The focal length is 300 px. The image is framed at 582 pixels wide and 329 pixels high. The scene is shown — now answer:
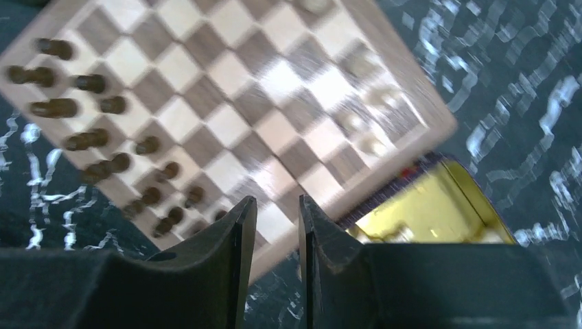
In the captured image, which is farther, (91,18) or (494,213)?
(494,213)

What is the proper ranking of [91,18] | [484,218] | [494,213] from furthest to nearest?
[484,218], [494,213], [91,18]

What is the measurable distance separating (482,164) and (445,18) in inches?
5.68

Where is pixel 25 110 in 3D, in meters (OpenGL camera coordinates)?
(-0.227, 0.049, -0.251)

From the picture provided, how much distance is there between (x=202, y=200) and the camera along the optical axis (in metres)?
0.271

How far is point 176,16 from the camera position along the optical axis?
0.237m

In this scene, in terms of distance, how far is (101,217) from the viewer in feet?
0.982

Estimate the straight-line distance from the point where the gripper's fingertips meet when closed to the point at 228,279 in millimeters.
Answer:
59

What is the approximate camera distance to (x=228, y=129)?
0.257 meters

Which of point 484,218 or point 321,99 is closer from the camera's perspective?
point 321,99

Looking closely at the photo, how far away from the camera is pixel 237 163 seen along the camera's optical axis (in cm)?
26.4

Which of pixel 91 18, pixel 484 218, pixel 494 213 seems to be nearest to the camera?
pixel 91 18

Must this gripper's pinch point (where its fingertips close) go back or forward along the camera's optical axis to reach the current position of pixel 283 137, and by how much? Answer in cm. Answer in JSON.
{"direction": "forward", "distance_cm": 11.1}

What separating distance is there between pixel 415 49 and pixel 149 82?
236 millimetres

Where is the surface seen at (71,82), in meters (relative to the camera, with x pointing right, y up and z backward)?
(-0.184, 0.071, -0.246)

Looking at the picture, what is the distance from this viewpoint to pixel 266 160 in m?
0.264

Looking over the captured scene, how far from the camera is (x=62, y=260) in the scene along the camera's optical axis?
3.3 centimetres

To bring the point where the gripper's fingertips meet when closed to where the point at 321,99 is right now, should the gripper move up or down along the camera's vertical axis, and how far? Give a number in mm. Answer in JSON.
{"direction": "up", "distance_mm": 75}

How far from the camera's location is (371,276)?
4.0 cm

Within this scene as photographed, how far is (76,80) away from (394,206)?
0.295 meters

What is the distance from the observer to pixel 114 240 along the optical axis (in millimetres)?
305

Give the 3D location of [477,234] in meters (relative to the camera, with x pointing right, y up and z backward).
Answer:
(0.194, -0.070, -0.308)

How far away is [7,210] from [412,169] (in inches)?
15.55

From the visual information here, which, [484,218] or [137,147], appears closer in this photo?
[137,147]

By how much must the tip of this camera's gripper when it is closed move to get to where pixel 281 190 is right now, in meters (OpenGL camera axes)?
(-0.002, -0.004, -0.121)

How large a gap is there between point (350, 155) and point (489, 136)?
14.6 centimetres

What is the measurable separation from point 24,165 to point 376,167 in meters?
0.336
